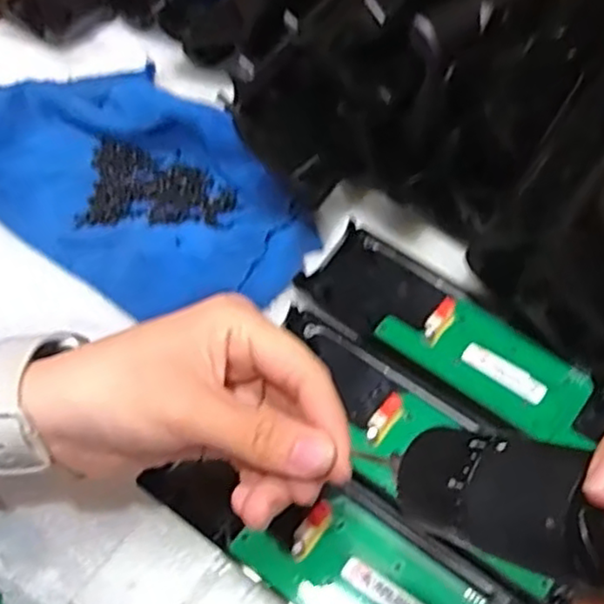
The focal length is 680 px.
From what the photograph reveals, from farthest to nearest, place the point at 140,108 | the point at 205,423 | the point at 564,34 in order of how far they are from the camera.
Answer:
1. the point at 140,108
2. the point at 564,34
3. the point at 205,423

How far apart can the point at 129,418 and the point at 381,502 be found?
0.142m

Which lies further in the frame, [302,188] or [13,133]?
[13,133]

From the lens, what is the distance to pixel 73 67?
536 millimetres

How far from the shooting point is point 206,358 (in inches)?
10.25

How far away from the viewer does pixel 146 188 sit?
456mm

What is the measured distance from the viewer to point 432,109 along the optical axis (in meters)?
0.381

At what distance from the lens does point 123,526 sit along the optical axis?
0.331m

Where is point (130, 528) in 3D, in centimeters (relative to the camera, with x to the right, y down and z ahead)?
(-8.2, 11.2, 33.0)

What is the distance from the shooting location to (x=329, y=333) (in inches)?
15.40

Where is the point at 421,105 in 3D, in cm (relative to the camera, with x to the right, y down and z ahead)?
(6.8, -10.5, 38.2)

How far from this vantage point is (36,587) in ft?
1.051

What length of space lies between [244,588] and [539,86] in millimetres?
322

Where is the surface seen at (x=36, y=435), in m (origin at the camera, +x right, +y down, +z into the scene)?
(-0.096, 0.051, 0.257)

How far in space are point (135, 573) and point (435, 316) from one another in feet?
0.669

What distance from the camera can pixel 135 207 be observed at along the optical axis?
1.466 feet

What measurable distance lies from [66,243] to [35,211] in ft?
0.115

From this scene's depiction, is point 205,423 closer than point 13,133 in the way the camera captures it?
Yes

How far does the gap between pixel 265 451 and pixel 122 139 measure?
29.3cm

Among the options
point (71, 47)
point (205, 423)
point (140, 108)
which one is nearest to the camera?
point (205, 423)

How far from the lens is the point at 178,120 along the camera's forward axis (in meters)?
0.449
